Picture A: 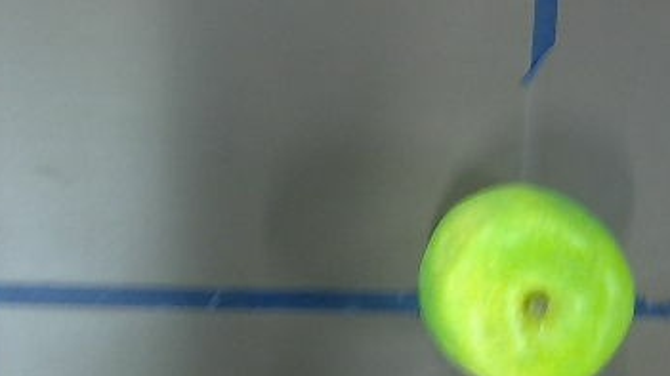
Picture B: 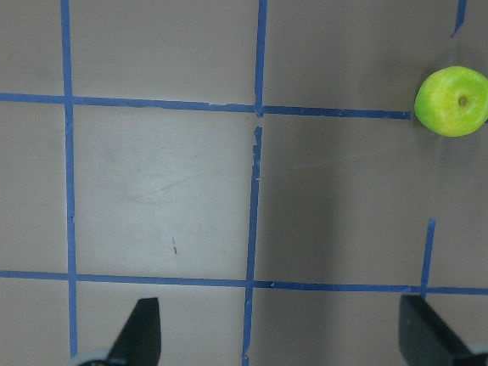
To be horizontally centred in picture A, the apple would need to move left.
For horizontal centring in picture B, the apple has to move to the left.
